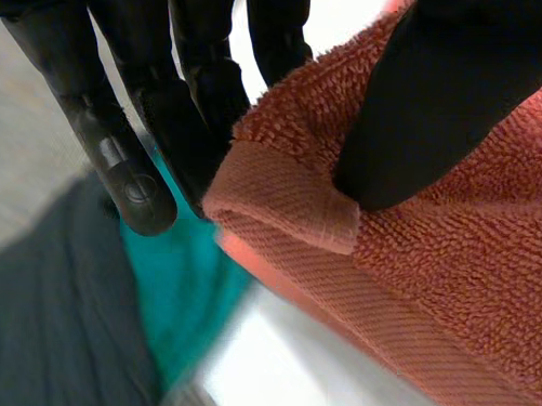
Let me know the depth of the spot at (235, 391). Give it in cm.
23.5cm
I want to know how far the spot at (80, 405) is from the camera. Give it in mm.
239mm
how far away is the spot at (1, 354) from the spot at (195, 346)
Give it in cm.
14.0cm
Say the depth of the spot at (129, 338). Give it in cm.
25.0cm
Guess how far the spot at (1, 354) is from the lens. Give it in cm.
27.8cm
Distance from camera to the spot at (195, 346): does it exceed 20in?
nope
